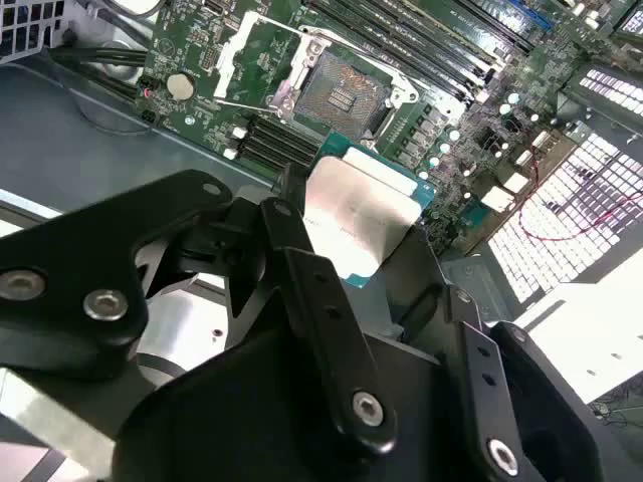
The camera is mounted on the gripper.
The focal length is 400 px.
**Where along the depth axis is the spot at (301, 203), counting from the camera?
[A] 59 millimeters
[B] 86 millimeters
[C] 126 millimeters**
[C]

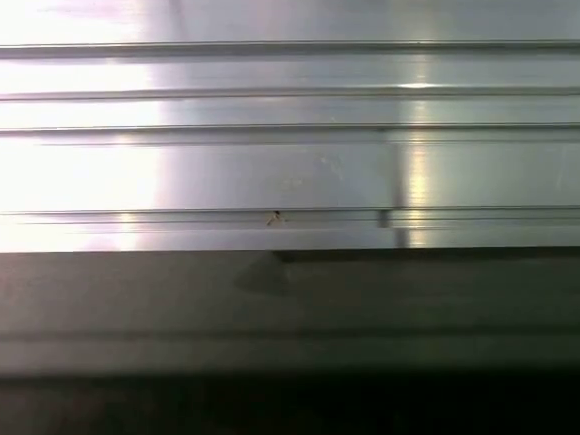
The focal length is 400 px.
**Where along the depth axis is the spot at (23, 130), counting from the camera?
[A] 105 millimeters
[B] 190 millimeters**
[B]

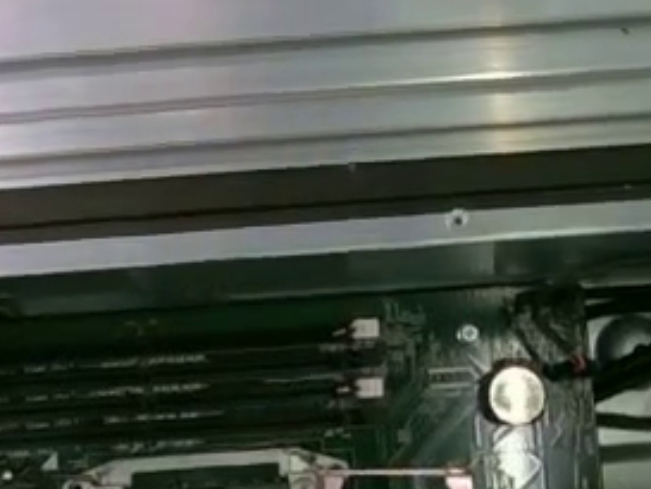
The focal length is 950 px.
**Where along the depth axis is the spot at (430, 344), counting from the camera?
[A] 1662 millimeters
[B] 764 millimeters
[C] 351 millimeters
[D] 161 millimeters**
[C]

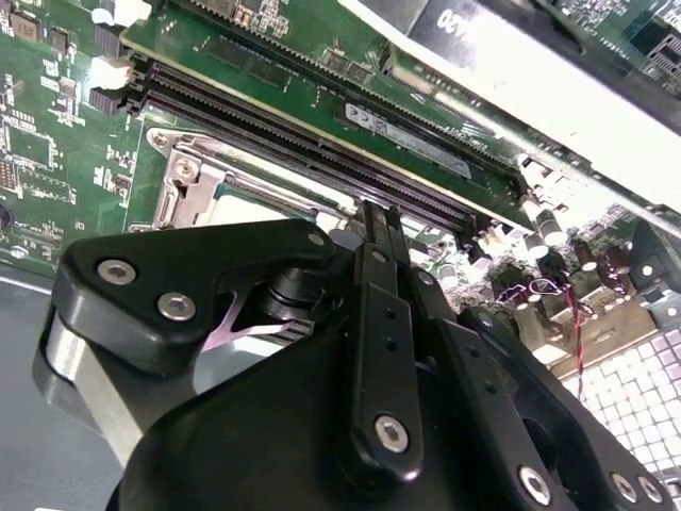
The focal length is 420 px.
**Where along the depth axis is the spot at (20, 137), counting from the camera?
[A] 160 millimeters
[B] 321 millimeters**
[A]

